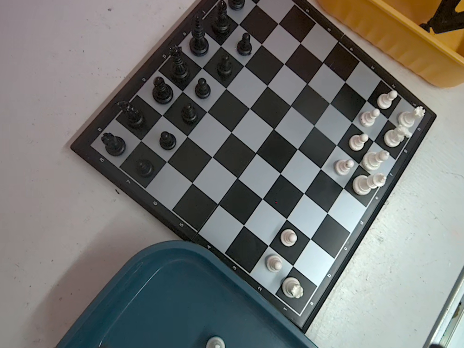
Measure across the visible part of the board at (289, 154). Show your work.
True size ≈ 28.3 cm
Edges: (157, 47), (371, 221)
Apparent size = √((371 − 157)² + (221 − 47)²) = 276 px
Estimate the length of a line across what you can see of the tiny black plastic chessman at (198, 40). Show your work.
True size ≈ 4.2 cm
Edges: (198, 14), (198, 55)
Apparent size = 55 − 14 = 41 px
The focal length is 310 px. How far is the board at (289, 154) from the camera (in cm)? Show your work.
Depth = focal length × true size / apparent size = 310 × 28.3 / 276 = 31.8 cm
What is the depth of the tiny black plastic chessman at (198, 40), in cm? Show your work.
Depth = focal length × true size / apparent size = 310 × 4.2 / 41 = 31.8 cm
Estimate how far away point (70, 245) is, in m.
0.300
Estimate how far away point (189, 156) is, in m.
0.314
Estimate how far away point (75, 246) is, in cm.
30.1
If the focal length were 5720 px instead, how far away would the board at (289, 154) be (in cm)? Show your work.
Depth = focal length × true size / apparent size = 5720 × 28.3 / 276 = 586.5 cm
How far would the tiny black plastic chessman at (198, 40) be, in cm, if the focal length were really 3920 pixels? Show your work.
Depth = focal length × true size / apparent size = 3920 × 4.2 / 41 = 401.6 cm
